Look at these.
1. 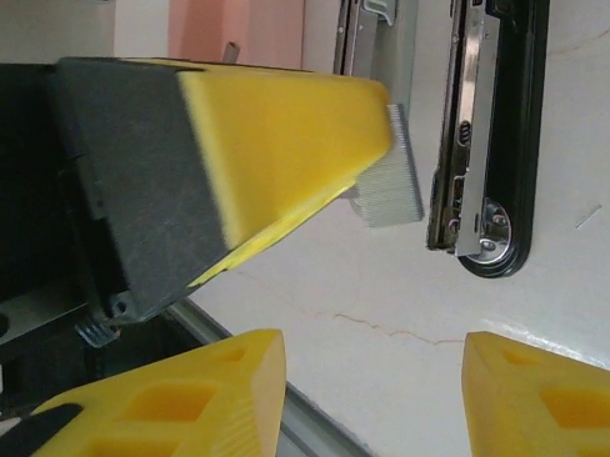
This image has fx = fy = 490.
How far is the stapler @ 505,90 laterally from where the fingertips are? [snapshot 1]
right: 2.0 in

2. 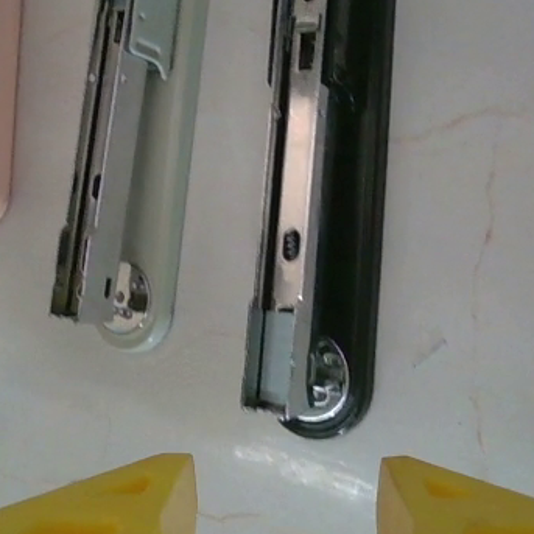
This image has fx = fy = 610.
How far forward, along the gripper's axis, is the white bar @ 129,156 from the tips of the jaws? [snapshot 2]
about 5.4 in

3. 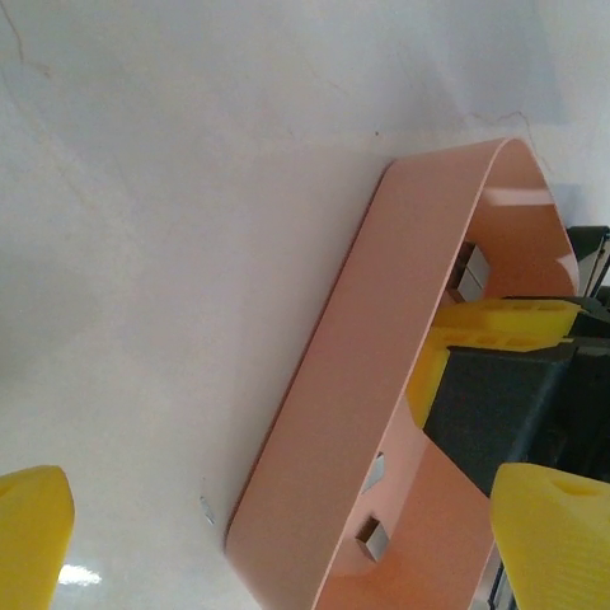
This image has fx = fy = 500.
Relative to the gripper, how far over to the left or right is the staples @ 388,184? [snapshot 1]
right: 0.1 in

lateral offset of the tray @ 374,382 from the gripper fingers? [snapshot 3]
right: 1.1 in

